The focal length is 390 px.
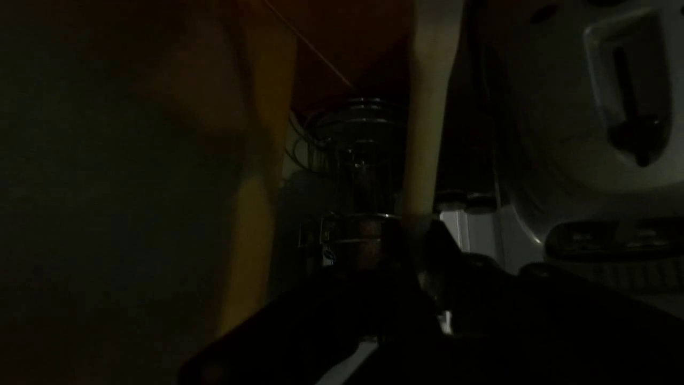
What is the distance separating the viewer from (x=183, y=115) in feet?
0.78

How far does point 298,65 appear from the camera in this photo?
0.40 meters

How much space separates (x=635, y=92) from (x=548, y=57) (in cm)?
5.2

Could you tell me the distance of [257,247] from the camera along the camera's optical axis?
10.63 inches

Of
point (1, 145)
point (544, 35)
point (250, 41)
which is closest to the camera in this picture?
point (1, 145)

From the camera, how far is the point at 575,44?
232mm

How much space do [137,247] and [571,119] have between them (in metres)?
0.26

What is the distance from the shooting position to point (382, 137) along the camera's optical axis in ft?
1.48

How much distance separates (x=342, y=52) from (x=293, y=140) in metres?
0.18

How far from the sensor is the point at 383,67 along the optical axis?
388mm

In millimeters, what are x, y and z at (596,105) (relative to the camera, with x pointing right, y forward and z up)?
(145, 225, 52)

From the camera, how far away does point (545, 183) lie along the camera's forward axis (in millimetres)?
269

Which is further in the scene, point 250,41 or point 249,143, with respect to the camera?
point 250,41

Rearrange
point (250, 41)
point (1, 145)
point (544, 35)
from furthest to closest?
point (250, 41) → point (544, 35) → point (1, 145)

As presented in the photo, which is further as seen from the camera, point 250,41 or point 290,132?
point 290,132

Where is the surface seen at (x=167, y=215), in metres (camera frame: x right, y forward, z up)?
(-0.099, 0.220, -0.012)

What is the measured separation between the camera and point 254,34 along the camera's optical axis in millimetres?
305

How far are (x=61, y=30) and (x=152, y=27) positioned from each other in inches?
2.02

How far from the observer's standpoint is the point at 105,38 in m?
0.21

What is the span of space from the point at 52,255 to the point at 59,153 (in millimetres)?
47

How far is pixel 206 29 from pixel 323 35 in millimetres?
120

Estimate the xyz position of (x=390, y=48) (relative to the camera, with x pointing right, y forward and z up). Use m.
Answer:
(0.043, 0.362, 0.136)
